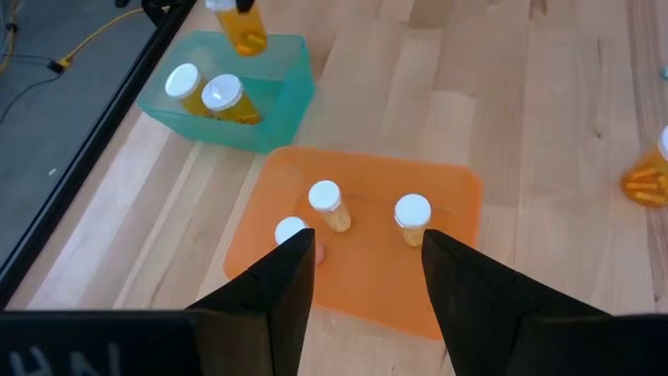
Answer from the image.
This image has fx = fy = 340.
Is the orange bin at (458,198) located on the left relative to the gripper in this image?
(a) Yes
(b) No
(b)

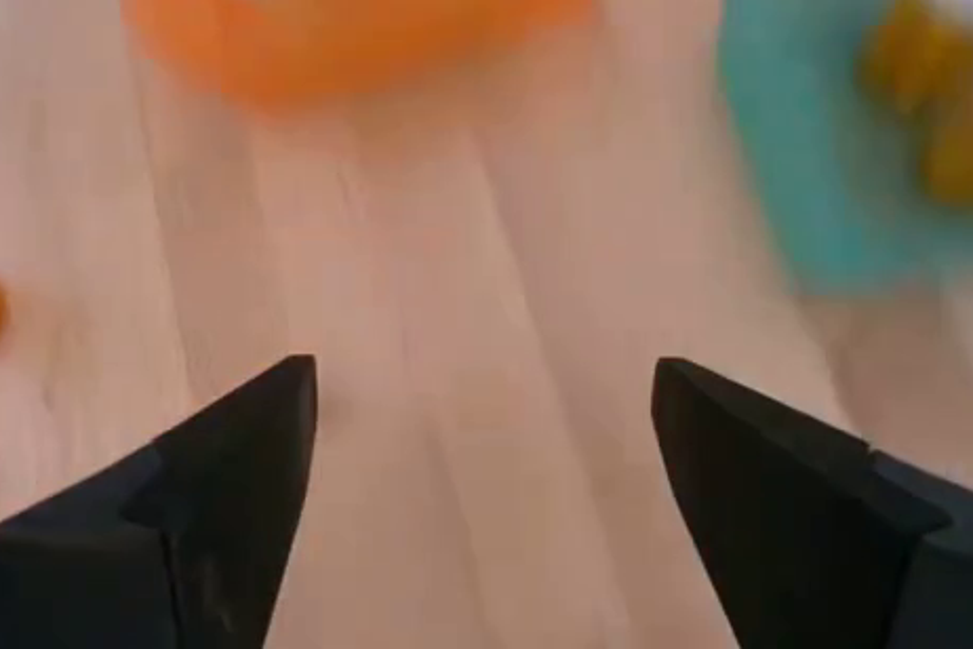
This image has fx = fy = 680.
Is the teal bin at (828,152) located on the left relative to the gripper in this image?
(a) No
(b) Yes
(a)

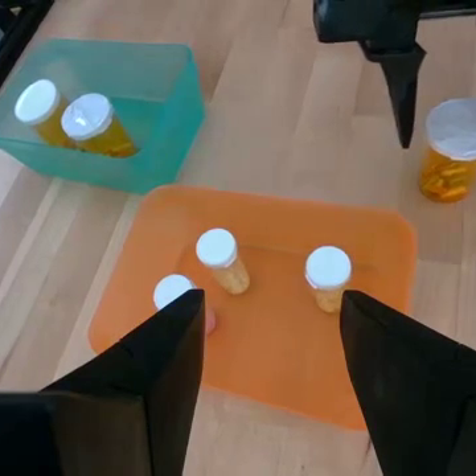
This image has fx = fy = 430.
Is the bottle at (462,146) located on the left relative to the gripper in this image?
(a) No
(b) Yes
(a)

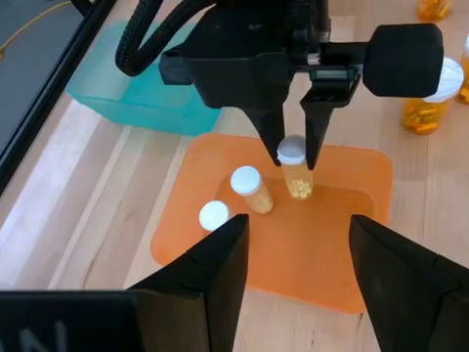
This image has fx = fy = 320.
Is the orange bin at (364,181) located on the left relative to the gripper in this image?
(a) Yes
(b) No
(b)

